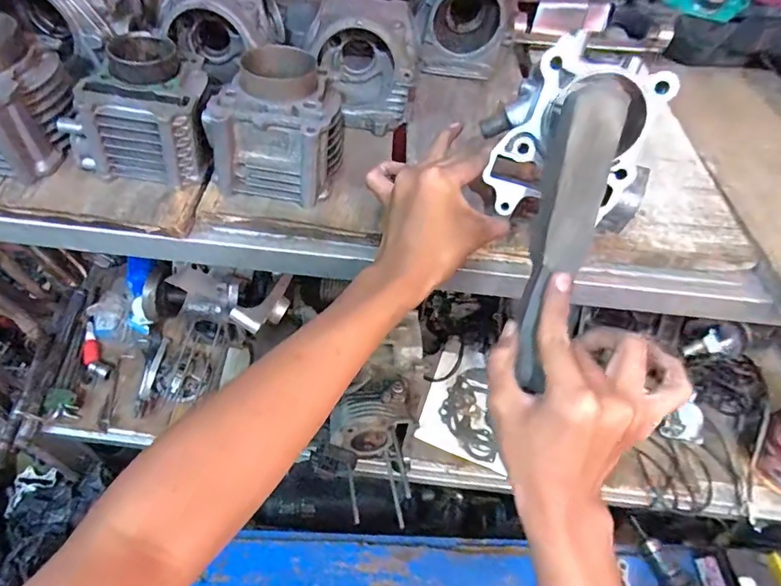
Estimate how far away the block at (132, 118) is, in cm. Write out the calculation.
Edges: (132, 32), (132, 179)
Actual span ≈ 13.0 cm
Apparent span = 179 - 32 = 147 px
Focal length ≈ 490 px
Depth = focal length · actual span / apparent span = 490 · 13.0 / 147 = 43.3 cm
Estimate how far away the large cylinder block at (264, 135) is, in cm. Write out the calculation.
Edges: (274, 44), (274, 199)
Actual span ≈ 13.9 cm
Apparent span = 199 - 44 = 155 px
Depth = focal length · actual span / apparent span = 490 · 13.9 / 155 = 43.9 cm
